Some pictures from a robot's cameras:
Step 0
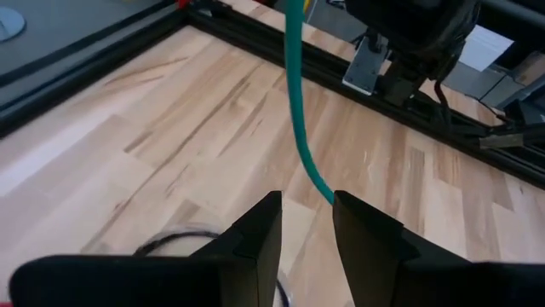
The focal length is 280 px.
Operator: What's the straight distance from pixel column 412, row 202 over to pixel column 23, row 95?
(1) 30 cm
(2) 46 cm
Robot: 2
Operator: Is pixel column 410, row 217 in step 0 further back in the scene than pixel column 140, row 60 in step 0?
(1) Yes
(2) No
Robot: 2
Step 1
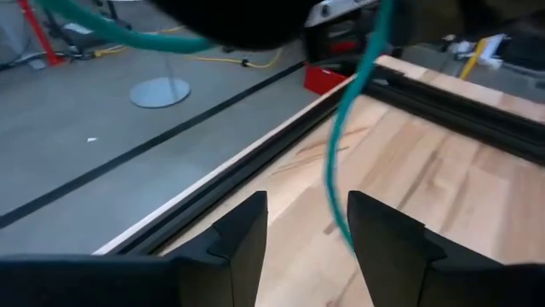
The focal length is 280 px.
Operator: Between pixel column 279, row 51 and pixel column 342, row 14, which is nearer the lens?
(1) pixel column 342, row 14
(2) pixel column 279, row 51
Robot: 1
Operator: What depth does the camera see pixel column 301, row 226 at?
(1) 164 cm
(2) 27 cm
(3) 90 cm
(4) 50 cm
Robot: 2
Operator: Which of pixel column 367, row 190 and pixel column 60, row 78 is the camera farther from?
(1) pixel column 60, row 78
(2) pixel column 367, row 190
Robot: 1
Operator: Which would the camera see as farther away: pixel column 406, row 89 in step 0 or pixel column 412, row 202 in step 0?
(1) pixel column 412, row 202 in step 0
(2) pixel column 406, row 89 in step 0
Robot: 2
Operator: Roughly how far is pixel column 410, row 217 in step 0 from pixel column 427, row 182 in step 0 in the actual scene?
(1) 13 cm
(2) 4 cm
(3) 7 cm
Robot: 3
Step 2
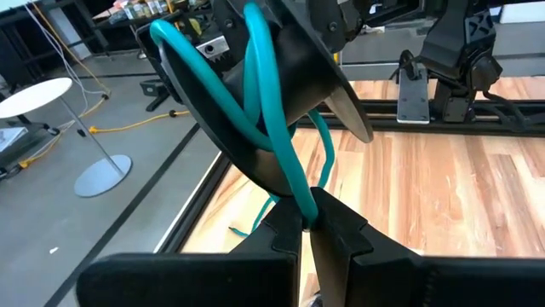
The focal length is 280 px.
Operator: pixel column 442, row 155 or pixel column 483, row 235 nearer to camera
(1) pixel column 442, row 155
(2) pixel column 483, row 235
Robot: 2
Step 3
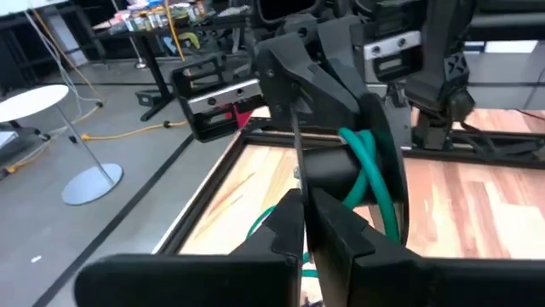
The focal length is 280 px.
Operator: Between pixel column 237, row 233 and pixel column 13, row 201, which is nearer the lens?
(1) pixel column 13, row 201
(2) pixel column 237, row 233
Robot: 2
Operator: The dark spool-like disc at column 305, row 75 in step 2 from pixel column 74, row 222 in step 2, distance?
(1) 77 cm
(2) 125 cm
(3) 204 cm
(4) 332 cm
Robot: 3
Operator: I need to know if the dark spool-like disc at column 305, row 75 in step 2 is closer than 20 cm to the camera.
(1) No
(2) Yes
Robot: 2
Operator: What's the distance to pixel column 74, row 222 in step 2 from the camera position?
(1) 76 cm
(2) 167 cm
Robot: 2
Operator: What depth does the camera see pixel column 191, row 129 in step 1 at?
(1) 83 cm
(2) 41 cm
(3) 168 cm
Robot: 3
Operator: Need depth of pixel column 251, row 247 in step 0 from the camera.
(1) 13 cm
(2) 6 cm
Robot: 2
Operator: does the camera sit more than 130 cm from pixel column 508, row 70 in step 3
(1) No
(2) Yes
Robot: 2
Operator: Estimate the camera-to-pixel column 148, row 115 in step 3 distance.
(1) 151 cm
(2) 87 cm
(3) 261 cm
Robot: 3
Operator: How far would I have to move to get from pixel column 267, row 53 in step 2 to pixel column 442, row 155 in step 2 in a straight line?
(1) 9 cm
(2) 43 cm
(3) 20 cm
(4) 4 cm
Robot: 2
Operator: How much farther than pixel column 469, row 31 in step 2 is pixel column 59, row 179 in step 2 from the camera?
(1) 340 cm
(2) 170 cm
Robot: 2
